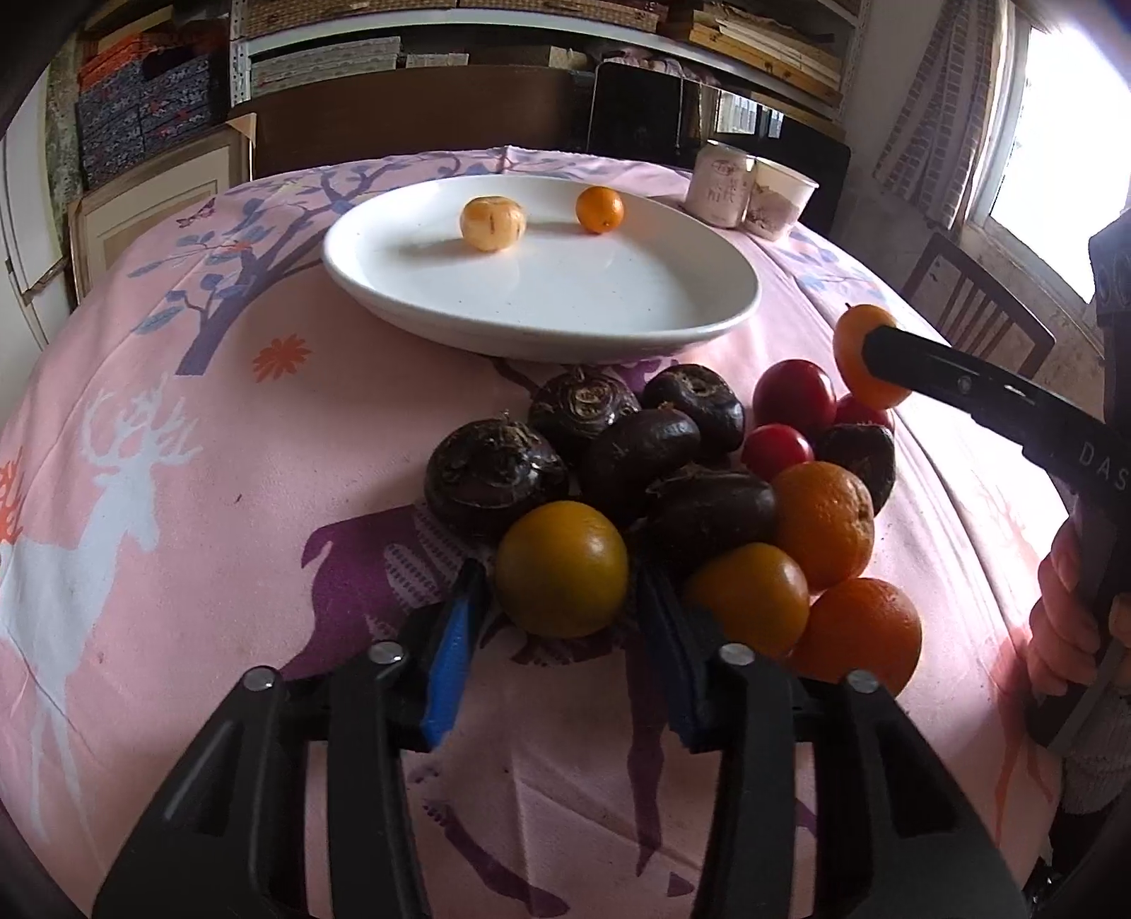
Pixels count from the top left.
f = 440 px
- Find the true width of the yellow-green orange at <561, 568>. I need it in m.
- approximately 0.034m
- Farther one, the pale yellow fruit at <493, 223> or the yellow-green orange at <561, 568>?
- the pale yellow fruit
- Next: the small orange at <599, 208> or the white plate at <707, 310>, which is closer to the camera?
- the white plate
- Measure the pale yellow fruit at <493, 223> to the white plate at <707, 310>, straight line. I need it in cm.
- approximately 13.6cm
